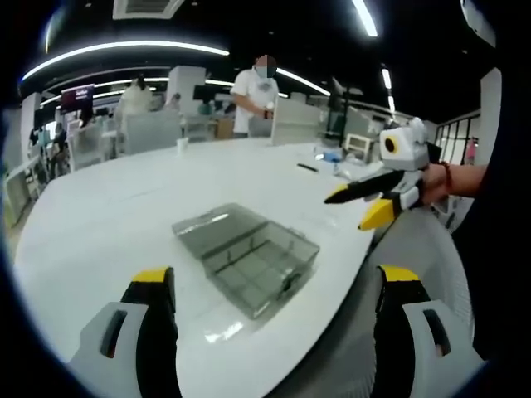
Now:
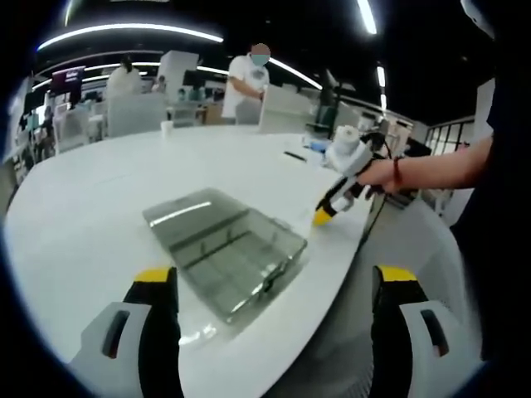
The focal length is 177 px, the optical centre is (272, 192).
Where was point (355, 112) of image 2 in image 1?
[365, 116]
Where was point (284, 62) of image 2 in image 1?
[291, 71]
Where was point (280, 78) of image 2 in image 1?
[288, 87]
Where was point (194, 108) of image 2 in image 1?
[206, 121]
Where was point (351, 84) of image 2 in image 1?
[358, 88]
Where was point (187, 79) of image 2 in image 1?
[197, 93]
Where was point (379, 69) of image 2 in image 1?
[384, 71]
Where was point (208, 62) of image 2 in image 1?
[216, 75]
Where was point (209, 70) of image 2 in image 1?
[218, 83]
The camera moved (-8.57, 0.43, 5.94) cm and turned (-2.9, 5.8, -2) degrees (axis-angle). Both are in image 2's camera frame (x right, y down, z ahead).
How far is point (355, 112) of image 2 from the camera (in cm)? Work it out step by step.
Same point in image 1: (365, 116)
Lens distortion: too large to triangulate
Estimated depth: about 460.2 cm
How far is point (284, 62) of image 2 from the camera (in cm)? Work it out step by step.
Same point in image 1: (291, 71)
Lens distortion: too large to triangulate
Estimated depth: about 426.5 cm
